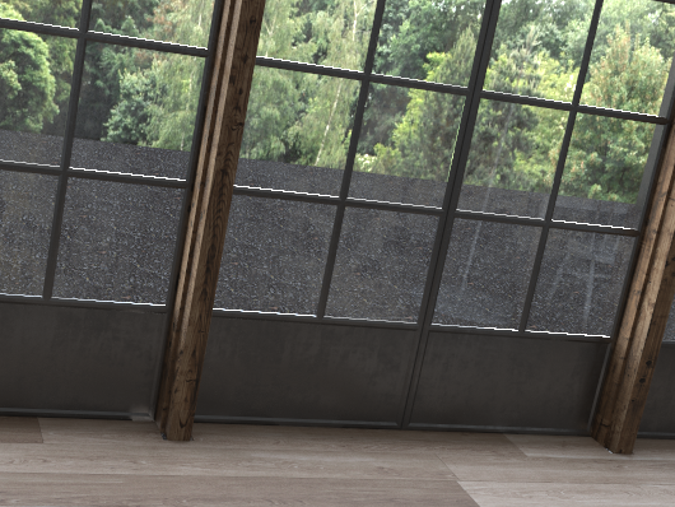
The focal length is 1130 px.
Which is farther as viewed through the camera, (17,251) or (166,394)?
(166,394)

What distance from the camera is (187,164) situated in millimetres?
3636

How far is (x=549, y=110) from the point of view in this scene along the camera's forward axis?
4044 mm

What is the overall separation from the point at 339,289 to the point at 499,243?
63cm

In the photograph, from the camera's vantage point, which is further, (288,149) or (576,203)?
(576,203)

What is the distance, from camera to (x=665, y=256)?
423 cm

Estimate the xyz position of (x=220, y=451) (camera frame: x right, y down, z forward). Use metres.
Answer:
(-0.39, 0.66, 3.73)

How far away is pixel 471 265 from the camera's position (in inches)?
162

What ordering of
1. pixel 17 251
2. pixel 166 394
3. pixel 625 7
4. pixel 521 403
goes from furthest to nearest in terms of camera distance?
1. pixel 521 403
2. pixel 625 7
3. pixel 166 394
4. pixel 17 251

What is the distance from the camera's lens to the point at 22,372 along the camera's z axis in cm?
365

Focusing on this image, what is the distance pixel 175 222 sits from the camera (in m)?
3.68

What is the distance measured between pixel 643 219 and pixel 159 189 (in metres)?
1.87

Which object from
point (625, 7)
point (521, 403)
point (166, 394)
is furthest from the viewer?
point (521, 403)

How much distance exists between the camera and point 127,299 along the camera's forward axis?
370 centimetres

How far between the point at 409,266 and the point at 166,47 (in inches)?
46.6

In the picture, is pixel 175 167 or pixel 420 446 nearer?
pixel 175 167

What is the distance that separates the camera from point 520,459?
13.7 ft

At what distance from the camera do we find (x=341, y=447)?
396 cm

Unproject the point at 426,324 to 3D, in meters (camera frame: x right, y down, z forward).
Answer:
(0.32, 0.26, 4.12)

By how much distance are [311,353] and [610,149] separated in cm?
133

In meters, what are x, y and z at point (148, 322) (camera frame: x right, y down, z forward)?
(-0.63, 0.23, 3.75)

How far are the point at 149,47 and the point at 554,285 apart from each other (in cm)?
178

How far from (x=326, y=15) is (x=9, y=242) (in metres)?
1.25
